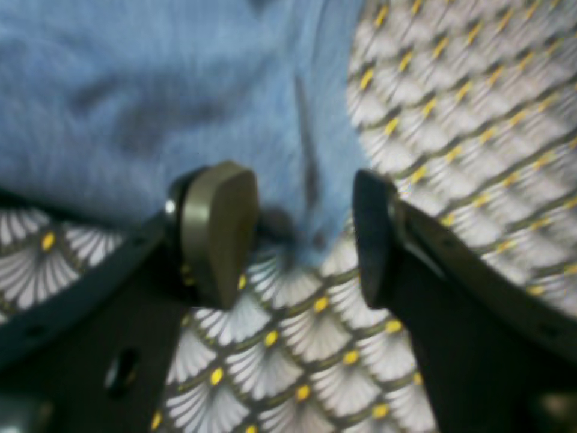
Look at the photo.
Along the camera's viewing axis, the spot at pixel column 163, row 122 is 14 centimeters out.
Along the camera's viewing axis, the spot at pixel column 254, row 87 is 16 centimeters out.
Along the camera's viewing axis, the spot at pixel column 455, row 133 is 18 centimeters out.
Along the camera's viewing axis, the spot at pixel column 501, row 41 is 19 centimeters out.
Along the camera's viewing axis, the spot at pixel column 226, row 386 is 14 centimeters out.
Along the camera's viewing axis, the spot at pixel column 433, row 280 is 7 centimeters out.
